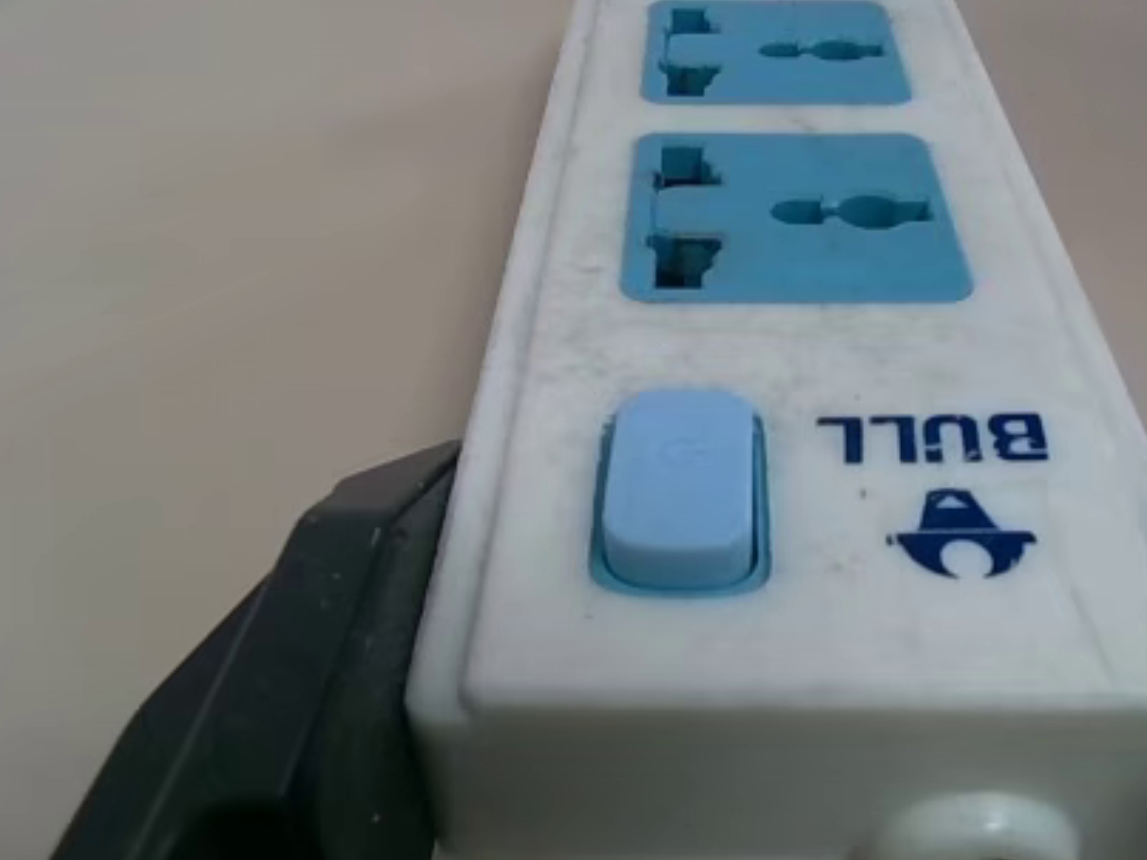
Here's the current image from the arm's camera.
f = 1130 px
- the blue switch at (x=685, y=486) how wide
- 0.4 inches
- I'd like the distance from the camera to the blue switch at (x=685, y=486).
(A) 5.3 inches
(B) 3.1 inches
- (B) 3.1 inches
